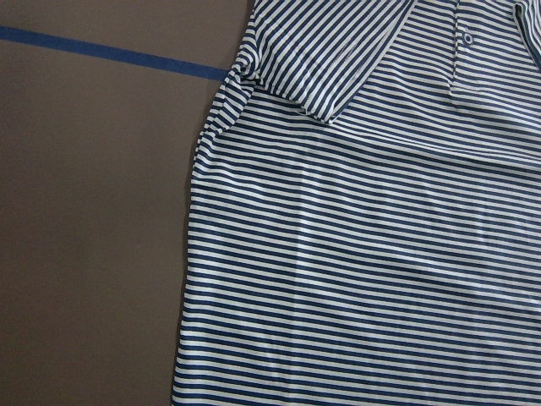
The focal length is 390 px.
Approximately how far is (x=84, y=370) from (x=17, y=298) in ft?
0.21

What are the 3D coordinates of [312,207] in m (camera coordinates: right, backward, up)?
(0.032, -0.300, -0.002)

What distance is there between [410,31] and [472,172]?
130 mm

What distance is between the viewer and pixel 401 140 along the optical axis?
1.043 feet

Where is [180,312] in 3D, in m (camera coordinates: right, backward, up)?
(-0.063, -0.275, -0.075)

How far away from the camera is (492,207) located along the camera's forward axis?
32.6 cm

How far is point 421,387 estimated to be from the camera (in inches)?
11.66

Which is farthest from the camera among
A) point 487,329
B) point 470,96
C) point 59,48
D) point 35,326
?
point 470,96

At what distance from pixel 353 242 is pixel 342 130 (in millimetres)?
88

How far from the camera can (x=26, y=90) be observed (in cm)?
27.5

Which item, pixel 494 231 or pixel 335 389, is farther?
pixel 494 231

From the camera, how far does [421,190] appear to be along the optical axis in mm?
317

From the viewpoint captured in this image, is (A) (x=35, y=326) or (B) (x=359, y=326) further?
(B) (x=359, y=326)

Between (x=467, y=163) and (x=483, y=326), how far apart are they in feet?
0.43

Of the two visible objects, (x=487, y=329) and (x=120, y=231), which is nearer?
(x=120, y=231)

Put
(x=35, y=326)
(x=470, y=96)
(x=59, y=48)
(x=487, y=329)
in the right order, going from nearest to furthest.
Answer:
(x=35, y=326) → (x=59, y=48) → (x=487, y=329) → (x=470, y=96)

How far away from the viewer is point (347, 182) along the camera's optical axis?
308 mm

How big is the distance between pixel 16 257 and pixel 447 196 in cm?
32.1

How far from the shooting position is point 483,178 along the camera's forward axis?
32.7 centimetres

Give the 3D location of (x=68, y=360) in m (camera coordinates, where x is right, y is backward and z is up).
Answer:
(-0.133, -0.258, -0.102)

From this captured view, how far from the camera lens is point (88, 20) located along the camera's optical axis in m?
0.29

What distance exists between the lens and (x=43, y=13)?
283 mm

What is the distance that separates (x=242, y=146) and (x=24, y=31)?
0.573 ft
